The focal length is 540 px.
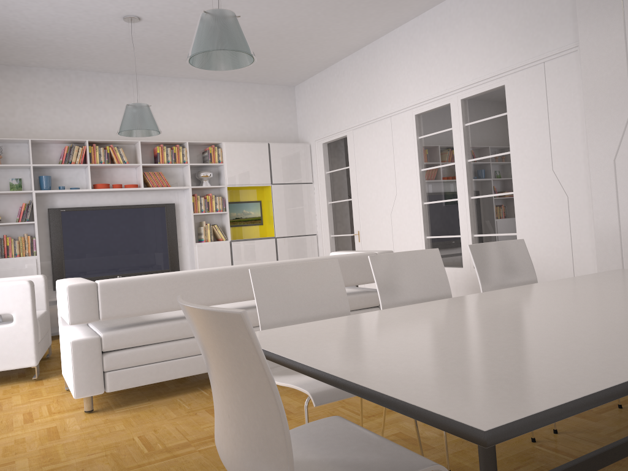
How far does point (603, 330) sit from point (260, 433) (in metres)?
1.04

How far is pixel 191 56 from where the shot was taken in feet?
11.6

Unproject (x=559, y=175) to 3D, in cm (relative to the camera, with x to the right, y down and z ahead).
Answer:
(222, -44, 492)

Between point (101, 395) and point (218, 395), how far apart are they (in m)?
2.92

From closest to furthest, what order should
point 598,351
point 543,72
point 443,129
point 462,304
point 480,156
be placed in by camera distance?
point 598,351, point 462,304, point 543,72, point 480,156, point 443,129

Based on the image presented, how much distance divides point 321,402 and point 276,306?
57 centimetres

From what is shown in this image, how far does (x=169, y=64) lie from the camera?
24.5 ft

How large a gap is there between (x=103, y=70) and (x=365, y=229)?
425 cm

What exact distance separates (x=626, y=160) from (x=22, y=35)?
20.4 ft

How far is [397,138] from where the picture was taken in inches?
270

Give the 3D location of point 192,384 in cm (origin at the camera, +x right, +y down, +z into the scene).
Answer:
(-90, 119, 404)

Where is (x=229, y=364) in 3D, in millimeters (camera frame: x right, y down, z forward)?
(-195, 323, 1248)

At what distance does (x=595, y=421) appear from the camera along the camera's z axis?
2.77m

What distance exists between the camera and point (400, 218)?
22.7 ft

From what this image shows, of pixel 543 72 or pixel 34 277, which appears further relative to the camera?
pixel 34 277

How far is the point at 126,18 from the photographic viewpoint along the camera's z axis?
19.0 ft

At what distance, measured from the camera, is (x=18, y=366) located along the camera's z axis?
4446 millimetres

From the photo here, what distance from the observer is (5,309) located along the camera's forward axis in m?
4.43

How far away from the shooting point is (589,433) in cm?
262

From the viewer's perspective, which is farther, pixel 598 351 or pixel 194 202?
pixel 194 202

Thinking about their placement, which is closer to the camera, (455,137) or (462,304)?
(462,304)

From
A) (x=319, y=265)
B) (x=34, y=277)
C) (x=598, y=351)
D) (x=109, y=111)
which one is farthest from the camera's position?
(x=109, y=111)

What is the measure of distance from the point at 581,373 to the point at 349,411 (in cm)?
219
